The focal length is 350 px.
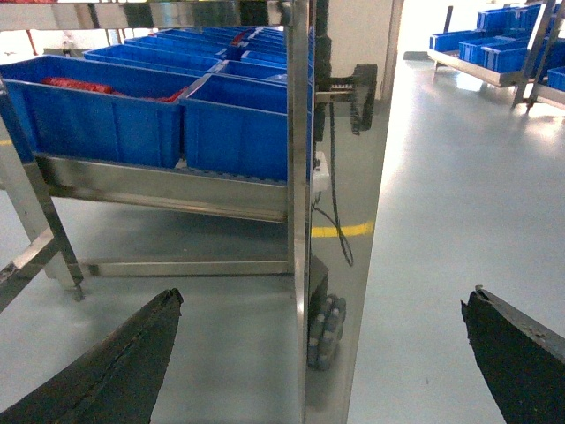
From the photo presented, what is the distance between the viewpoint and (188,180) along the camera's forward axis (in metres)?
0.849

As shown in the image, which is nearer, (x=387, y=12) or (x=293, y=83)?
(x=387, y=12)

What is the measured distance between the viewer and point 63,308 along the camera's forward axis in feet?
2.858

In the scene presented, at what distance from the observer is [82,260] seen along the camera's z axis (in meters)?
0.929

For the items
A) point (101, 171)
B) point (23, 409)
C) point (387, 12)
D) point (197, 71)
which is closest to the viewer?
point (23, 409)

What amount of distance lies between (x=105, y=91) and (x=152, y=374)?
3.798ft

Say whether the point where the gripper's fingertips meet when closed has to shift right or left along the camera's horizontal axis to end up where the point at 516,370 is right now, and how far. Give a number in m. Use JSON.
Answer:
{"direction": "right", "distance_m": 0.043}

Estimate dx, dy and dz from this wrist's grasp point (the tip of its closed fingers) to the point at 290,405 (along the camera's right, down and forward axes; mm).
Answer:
(-5, 328, 567)

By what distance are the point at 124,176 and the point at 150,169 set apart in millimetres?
67

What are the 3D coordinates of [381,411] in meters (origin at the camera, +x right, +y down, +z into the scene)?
(0.175, 0.356, 0.654)

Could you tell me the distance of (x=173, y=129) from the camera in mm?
830

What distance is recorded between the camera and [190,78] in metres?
1.060

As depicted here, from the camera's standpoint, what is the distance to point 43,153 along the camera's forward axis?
2.748 ft

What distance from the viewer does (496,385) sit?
8.7 cm

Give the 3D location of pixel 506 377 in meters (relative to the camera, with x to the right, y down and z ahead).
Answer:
(0.051, 0.037, 0.083)

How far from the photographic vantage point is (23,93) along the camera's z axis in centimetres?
78.3

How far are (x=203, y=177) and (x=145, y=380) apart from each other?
0.793 metres

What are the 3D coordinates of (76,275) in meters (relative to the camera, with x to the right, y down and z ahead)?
(-0.517, 0.134, 0.859)

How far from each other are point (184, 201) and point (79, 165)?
0.823 ft

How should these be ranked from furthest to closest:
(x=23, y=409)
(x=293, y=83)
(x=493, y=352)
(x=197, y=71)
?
(x=197, y=71), (x=293, y=83), (x=493, y=352), (x=23, y=409)

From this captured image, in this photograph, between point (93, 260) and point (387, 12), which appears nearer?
point (387, 12)

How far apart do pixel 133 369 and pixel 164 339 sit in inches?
0.54

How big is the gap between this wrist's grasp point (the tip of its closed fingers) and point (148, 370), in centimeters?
4.8

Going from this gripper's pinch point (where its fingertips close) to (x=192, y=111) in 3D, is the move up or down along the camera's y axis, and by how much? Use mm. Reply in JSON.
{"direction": "up", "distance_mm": 271}

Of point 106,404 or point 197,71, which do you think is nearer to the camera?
point 106,404

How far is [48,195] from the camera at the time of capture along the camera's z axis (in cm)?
77.1
